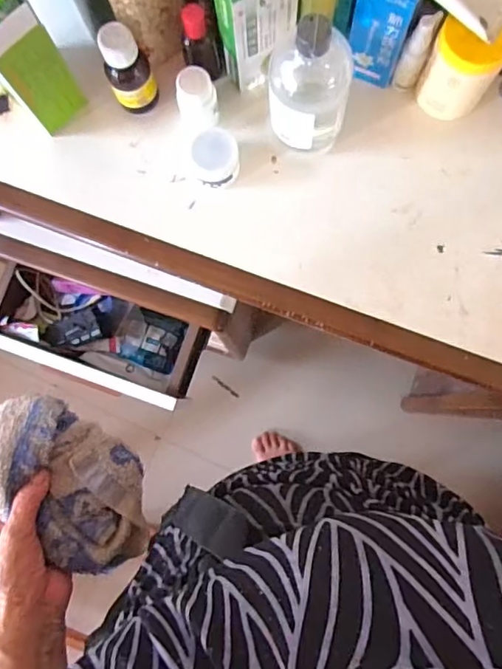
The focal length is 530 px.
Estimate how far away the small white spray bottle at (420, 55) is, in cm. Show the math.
Endpoints: (430, 13), (401, 89)
Actual size ≈ 8.5 cm
Apparent size = √((430 − 401)² + (89 − 13)²) = 81 px
Depth = focal length × actual size / apparent size = 530 × 8.5 / 81 = 55.6 cm
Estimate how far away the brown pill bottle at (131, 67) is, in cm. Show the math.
Endpoints: (108, 22), (144, 112)
Actual size ≈ 10.2 cm
Apparent size = √((144 − 108)² + (112 − 22)²) = 97 px
Depth = focal length × actual size / apparent size = 530 × 10.2 / 97 = 55.7 cm
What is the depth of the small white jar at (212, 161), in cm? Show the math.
Endpoints: (214, 127), (214, 187)
Actual size ≈ 6.5 cm
Apparent size = 187 − 127 = 60 px
Depth = focal length × actual size / apparent size = 530 × 6.5 / 60 = 57.4 cm
